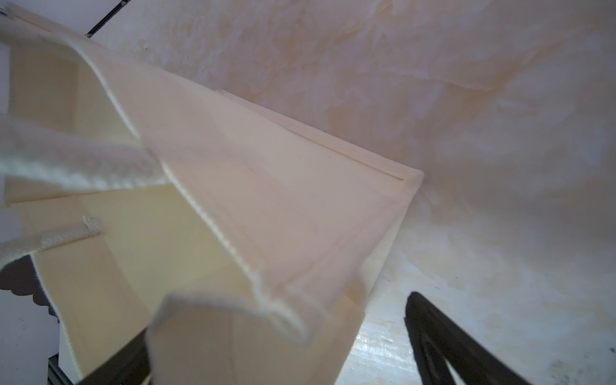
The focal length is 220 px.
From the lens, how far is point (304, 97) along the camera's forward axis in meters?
0.199

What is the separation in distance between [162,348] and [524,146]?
197 mm

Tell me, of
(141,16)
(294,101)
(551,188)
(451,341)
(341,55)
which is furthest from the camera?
(141,16)

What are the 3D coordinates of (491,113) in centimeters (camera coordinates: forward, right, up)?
(13.3, 11.9, 4.1)

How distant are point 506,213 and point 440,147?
0.052 metres

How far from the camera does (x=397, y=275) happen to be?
0.156 m

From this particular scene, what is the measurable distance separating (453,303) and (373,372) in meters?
0.078

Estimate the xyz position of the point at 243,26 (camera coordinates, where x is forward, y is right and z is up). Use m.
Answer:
(0.241, -0.063, 0.166)

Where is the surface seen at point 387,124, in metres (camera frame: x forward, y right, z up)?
(0.162, 0.066, 0.042)

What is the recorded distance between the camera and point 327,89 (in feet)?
0.617

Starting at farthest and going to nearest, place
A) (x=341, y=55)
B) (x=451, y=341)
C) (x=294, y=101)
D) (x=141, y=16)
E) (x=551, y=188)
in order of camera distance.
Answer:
(x=141, y=16) → (x=294, y=101) → (x=341, y=55) → (x=551, y=188) → (x=451, y=341)

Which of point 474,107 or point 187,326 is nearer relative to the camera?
point 187,326

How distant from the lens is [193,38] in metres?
0.285

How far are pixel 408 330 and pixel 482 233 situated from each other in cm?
8.2

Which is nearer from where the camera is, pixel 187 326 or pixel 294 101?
pixel 187 326

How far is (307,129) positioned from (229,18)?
0.171 meters

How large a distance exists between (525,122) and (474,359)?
0.130m

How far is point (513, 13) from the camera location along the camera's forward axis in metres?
0.130

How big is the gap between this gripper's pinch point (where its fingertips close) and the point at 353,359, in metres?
0.115

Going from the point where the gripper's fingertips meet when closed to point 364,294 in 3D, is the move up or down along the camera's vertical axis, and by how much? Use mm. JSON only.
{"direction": "down", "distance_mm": 27}

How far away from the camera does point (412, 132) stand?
0.506ft

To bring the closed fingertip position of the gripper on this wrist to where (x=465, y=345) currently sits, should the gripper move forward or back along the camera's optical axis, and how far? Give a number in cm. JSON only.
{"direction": "back", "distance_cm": 2.6}

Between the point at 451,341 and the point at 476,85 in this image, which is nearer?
the point at 451,341

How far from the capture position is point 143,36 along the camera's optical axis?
1.154 feet

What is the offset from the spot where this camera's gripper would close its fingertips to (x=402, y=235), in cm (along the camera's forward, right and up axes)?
(6.0, 7.3, 1.7)

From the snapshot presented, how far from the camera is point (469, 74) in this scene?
139 millimetres

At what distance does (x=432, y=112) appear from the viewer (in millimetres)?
149
